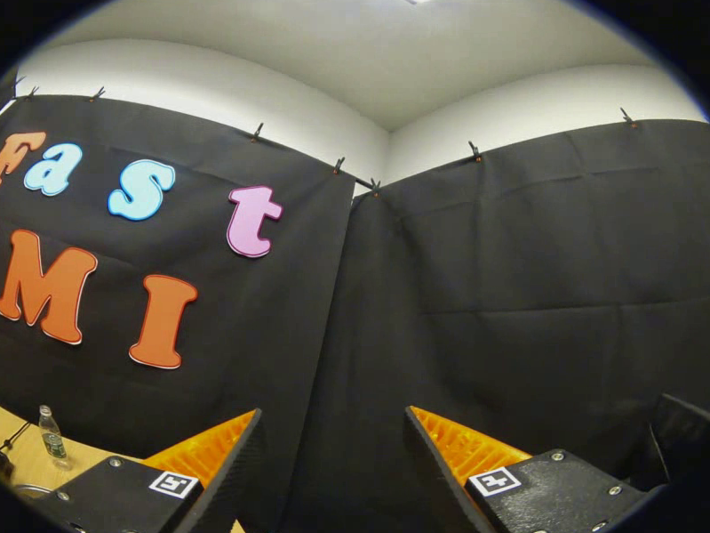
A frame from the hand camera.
Can you tell how far the point at 555,406 is from the camera?
A: 2.981 m
B: 0.386 m
C: 1.509 m
D: 0.763 m
Answer: B
What depth does the camera see the point at 562,348 at?
A: 0.205 m
B: 0.434 m
Answer: B
The point at 474,204 from the point at 136,423, distance?
A: 2.312 m
B: 1.227 m
Answer: B
Need depth of the point at 474,204 from the camera.
A: 0.761 m
B: 0.414 m
Answer: A
Compute the depth of the point at 136,423 in camera coordinates.
A: 0.251 m
B: 0.497 m
C: 0.353 m
Answer: B
